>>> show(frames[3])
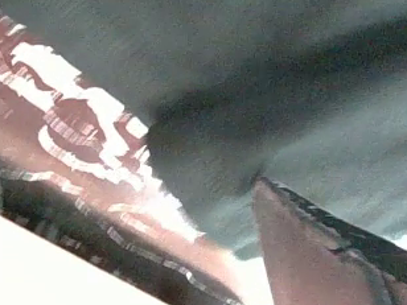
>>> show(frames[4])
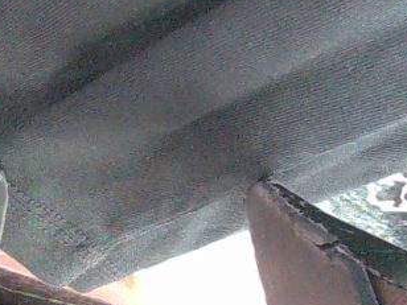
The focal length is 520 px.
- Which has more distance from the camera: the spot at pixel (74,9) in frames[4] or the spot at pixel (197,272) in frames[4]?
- the spot at pixel (197,272) in frames[4]
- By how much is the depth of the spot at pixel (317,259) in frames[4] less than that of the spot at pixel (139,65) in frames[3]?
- 2.4 inches
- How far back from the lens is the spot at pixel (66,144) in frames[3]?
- 7.9 inches
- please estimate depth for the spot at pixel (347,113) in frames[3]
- 5.8 inches
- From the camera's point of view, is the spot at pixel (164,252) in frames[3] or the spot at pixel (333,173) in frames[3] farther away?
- the spot at pixel (164,252) in frames[3]
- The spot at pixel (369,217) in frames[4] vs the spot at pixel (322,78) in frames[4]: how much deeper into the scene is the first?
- 2.9 inches
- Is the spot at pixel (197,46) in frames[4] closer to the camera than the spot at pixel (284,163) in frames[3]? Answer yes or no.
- yes
